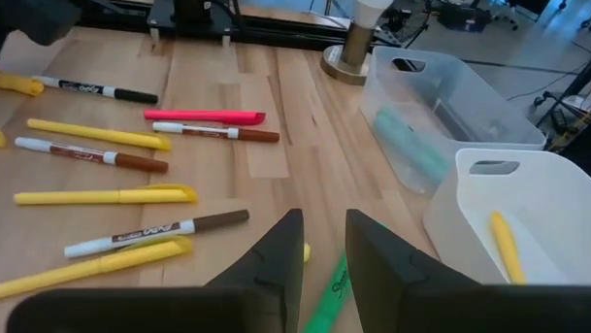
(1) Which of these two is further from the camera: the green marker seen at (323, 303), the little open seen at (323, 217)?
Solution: The little open
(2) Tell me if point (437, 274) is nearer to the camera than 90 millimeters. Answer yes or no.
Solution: Yes
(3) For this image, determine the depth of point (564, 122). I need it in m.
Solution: 2.271 meters
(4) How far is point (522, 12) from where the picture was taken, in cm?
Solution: 435.1 centimeters
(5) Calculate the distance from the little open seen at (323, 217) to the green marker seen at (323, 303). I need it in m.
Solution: 0.088 meters
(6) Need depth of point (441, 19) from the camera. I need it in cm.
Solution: 374.8 centimeters
